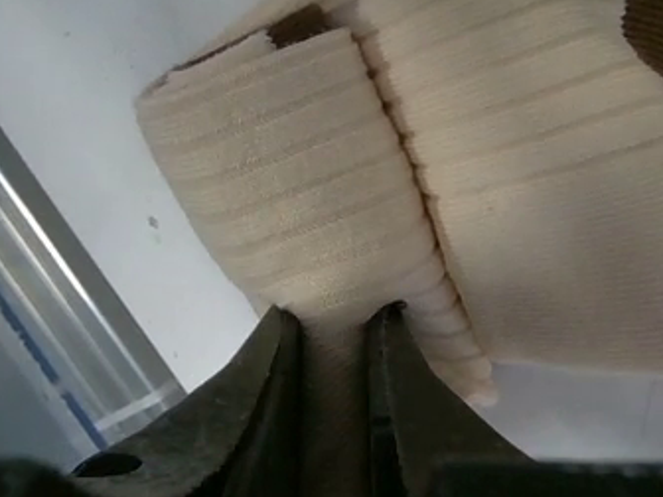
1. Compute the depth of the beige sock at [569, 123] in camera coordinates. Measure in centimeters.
The camera is 11.2 cm from the beige sock at [569, 123].
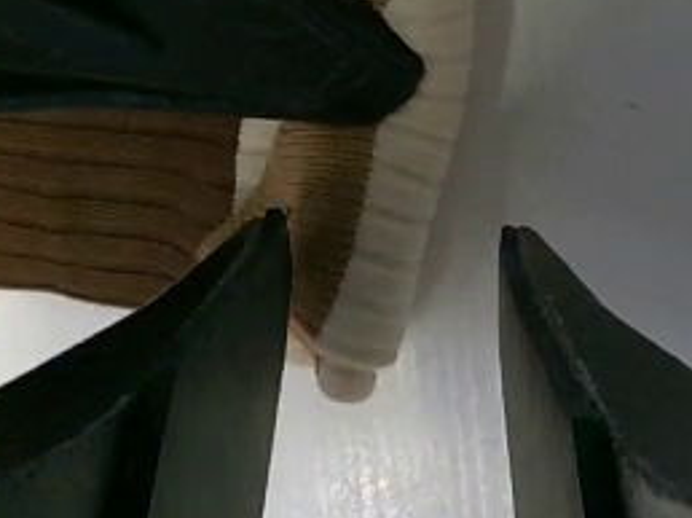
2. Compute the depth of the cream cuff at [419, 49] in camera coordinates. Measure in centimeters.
The camera is 14.9 cm from the cream cuff at [419, 49].
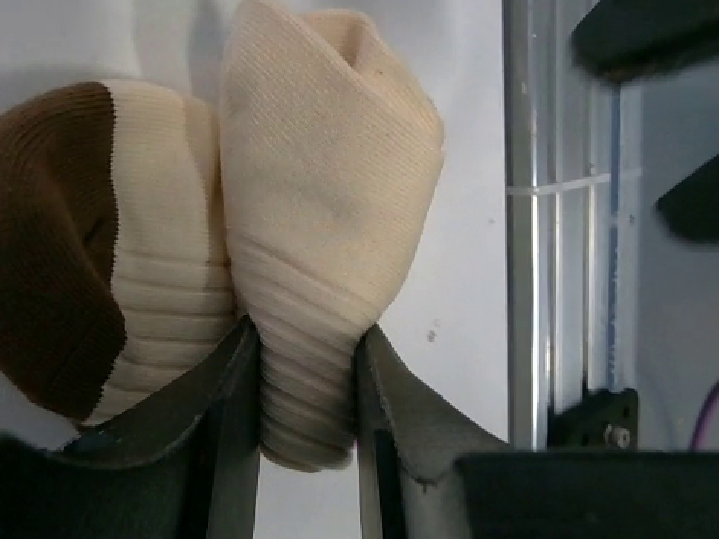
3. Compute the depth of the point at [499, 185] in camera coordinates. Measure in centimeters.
The camera is 23.1 cm from the point at [499, 185].
